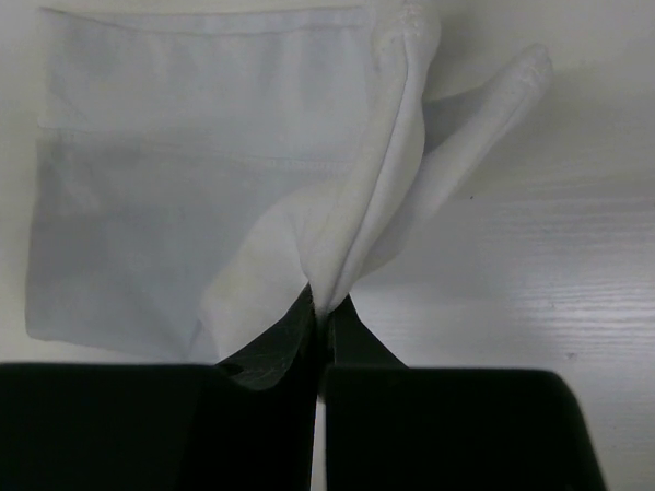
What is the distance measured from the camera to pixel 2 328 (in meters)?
0.313

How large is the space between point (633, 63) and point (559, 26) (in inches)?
1.53

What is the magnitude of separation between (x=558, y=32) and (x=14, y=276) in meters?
0.363

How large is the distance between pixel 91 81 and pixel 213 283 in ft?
0.462

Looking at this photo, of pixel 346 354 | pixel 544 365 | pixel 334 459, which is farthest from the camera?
pixel 544 365

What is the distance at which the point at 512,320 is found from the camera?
9.10 inches

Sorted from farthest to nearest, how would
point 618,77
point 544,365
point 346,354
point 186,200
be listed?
point 186,200 > point 544,365 > point 618,77 > point 346,354

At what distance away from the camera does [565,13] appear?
0.640 ft

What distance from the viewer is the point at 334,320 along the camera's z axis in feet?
0.345

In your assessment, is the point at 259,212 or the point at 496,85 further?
the point at 259,212

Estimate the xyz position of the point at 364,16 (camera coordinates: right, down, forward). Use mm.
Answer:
(19, -117, 215)

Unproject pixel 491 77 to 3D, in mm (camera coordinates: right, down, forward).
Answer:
(82, -84, 208)

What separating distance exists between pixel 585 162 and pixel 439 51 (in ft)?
0.301

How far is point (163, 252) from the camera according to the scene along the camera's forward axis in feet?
0.885

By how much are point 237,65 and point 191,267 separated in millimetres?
122

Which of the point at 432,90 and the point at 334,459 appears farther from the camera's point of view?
the point at 432,90

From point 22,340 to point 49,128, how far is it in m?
0.153

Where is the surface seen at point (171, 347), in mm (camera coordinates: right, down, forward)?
(-102, 66, 284)

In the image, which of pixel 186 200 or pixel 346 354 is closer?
pixel 346 354

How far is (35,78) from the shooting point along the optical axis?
0.867 feet

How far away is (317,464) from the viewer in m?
0.064

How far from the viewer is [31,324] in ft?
1.006

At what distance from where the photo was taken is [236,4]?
0.749 ft
